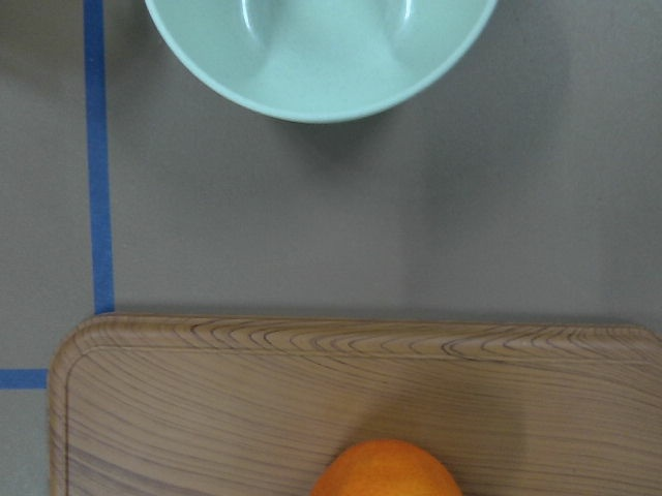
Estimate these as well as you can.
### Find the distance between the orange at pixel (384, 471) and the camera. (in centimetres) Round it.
17 centimetres.

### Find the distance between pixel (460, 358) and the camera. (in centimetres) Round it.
19 centimetres.

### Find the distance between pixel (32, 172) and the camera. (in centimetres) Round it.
21 centimetres.

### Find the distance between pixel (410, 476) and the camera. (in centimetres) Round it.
16 centimetres.

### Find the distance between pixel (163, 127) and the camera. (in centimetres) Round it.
21 centimetres.

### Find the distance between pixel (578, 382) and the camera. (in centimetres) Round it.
19 centimetres.

